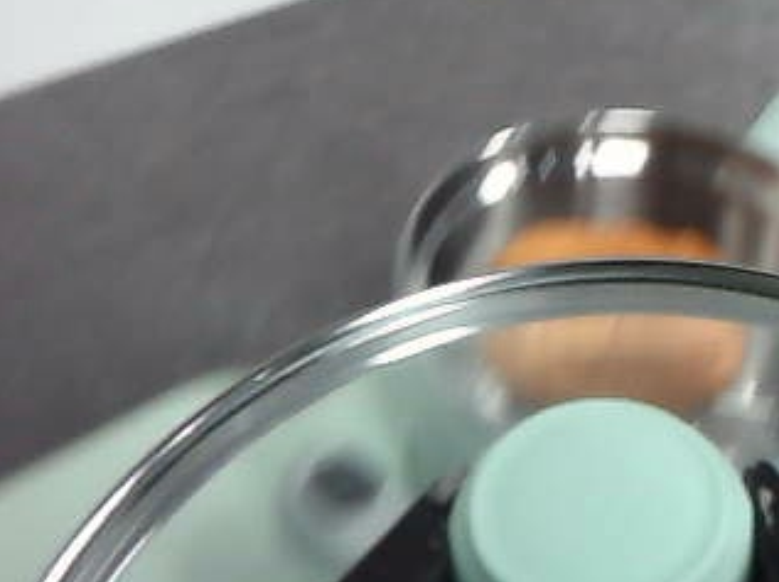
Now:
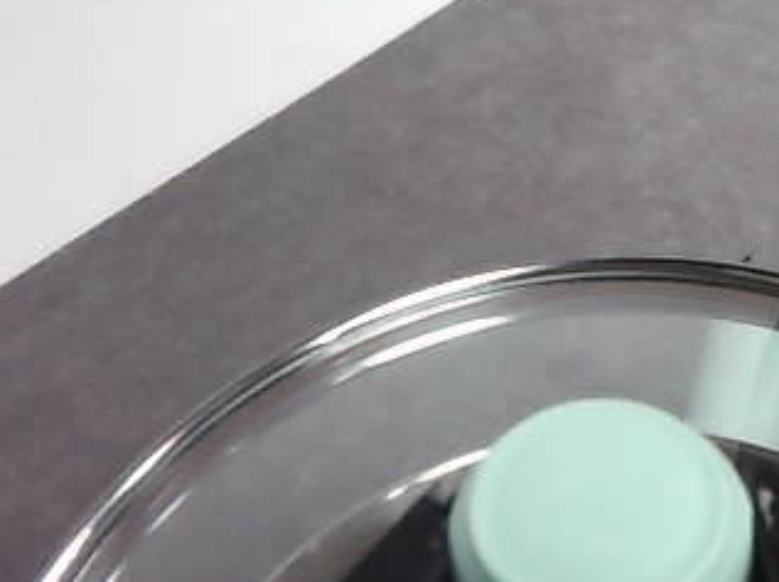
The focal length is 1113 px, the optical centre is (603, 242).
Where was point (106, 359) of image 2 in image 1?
[334, 73]
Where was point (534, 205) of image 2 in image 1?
[656, 51]
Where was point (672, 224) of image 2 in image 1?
[755, 90]
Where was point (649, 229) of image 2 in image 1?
[737, 89]
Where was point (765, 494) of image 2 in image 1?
on the gripper
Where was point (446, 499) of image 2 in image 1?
on the gripper
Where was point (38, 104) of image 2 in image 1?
out of view
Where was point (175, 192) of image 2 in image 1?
out of view
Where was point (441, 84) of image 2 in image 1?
out of view
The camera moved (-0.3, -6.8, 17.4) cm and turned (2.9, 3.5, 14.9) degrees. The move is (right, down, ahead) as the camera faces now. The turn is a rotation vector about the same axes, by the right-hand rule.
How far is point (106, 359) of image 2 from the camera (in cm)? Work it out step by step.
Same point in image 1: (334, 73)
Lens distortion: small
With the camera's turn undone = (334, 73) rotated by (-2.9, -3.5, -14.9) degrees = (235, 212)
Shift in y = 212 - 359 = -147 px
Pixels from centre = 212 - 242 = -30 px
Depth = (focal length * move down - pixels from centre * move ahead) / shift = (1113 * (-6.8) - (-30) * 17.4) / (-147) = (-7568.4 - (-522)) / (-147) = -7046.4 / (-147) = 47.9 cm
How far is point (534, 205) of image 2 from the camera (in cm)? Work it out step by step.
Same point in image 1: (656, 51)
Lens distortion: small
With the camera's turn undone = (656, 51) rotated by (-2.9, -3.5, -14.9) degrees = (545, 110)
Shift in y = 110 - 205 = -95 px
Pixels from centre = 110 - 242 = -132 px
Depth = (focal length * move down - pixels from centre * move ahead) / shift = (1113 * (-6.8) - (-132) * 17.4) / (-95) = (-7568.4 - (-2296.8)) / (-95) = -5271.6 / (-95) = 55.5 cm
